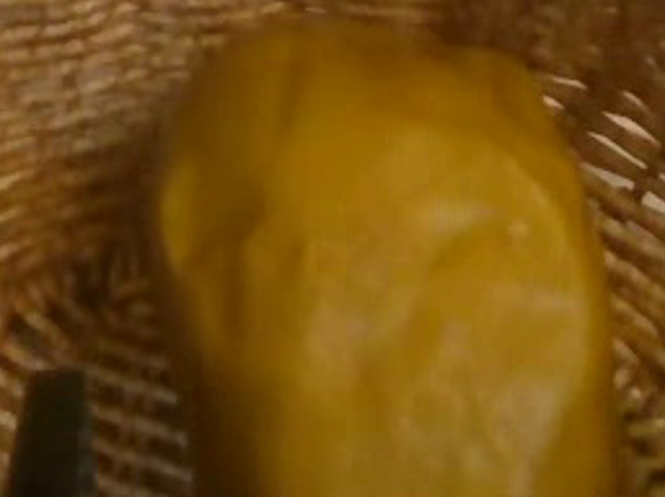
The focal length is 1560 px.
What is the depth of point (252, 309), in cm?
19.3
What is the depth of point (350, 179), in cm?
19.7
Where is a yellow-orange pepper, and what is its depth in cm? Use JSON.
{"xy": [397, 314], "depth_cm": 18.9}
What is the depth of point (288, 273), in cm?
19.3
